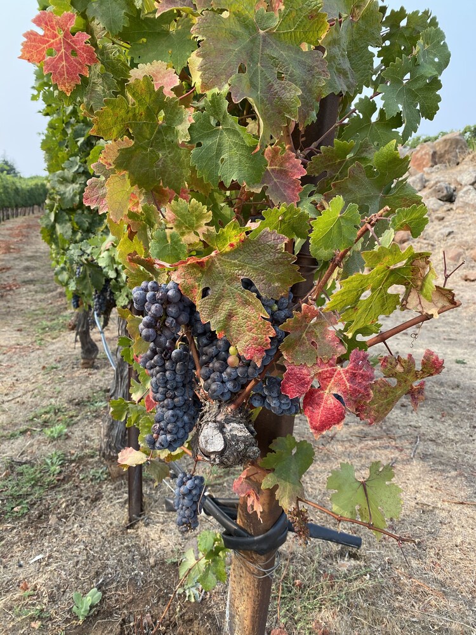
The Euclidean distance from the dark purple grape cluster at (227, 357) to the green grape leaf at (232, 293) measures 10 cm.
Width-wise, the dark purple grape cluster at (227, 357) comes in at 11 cm.
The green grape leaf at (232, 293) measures 13 cm across.
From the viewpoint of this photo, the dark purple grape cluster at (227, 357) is 65 cm away.
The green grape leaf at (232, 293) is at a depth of 58 cm.
